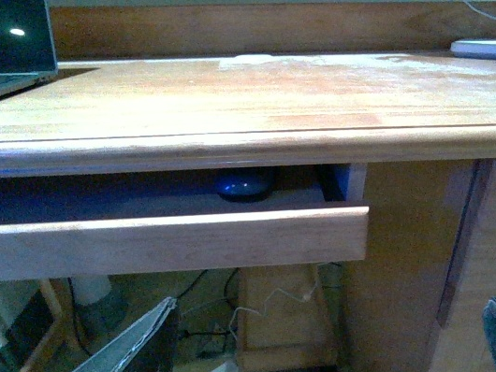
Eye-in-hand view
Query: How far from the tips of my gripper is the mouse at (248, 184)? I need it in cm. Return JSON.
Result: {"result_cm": 20.8}
